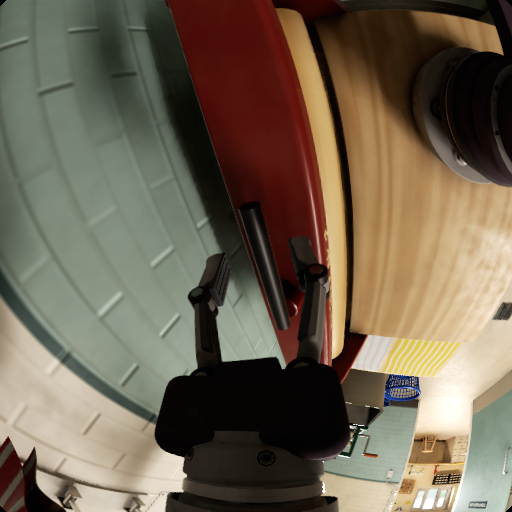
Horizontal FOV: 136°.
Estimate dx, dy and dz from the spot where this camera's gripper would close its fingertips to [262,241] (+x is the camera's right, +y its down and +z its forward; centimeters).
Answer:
(0.3, -1.7, 2.4)

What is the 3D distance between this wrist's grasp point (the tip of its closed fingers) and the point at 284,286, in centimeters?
8.7

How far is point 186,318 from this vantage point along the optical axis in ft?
1.42

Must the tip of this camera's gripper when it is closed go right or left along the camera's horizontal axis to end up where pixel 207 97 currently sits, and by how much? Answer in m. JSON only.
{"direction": "left", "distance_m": 0.039}

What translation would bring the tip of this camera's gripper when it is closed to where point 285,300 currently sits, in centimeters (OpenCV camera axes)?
(2.6, 3.4, 6.7)

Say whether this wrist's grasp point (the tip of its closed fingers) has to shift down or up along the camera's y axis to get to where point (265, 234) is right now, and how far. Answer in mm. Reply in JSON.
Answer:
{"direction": "up", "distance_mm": 22}

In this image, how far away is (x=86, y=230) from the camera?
0.25 m

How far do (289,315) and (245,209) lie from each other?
12.2cm

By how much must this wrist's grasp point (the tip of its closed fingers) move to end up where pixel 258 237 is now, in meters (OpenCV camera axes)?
(0.000, -0.020, 0.022)

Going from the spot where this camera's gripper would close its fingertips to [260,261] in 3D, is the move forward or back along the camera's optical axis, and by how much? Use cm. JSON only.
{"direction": "forward", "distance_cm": 3.3}

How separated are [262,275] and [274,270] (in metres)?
0.01

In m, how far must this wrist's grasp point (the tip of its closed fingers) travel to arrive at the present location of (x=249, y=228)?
0.03

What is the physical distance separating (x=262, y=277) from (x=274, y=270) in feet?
0.04

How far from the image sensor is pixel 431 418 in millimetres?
2097

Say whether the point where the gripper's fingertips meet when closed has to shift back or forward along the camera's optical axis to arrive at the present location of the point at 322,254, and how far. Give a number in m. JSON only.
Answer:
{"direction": "forward", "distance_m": 0.048}

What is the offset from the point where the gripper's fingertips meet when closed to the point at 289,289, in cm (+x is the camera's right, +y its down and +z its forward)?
(3.1, 2.5, 7.6)

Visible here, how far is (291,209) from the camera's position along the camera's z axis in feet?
0.53

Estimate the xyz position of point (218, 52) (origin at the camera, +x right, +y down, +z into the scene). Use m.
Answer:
(-0.027, -0.146, 0.104)

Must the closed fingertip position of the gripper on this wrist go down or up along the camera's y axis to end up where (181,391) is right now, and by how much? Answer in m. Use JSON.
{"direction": "down", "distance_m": 0.033}

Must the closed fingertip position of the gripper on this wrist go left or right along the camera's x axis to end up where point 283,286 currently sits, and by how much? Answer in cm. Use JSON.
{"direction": "right", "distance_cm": 2.6}
